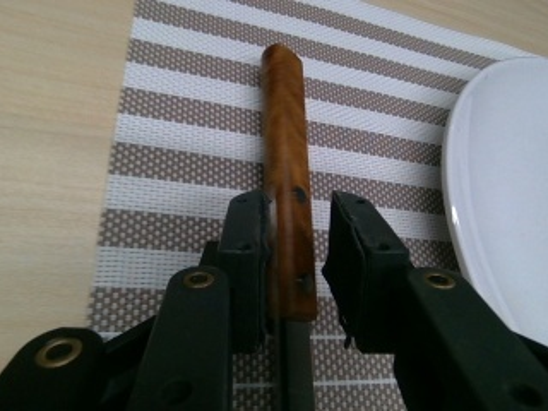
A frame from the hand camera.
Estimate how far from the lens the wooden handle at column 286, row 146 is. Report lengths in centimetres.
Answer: 10.7
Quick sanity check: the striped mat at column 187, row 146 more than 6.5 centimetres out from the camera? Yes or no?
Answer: Yes.
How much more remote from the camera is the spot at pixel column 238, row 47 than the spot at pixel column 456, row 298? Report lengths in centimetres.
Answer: 8.6
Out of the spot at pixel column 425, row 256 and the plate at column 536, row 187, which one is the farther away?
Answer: plate at column 536, row 187
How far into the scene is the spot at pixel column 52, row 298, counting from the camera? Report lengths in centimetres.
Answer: 9.4
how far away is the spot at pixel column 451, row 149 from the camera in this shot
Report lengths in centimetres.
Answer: 13.8
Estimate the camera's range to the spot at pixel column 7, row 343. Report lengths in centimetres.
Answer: 8.7
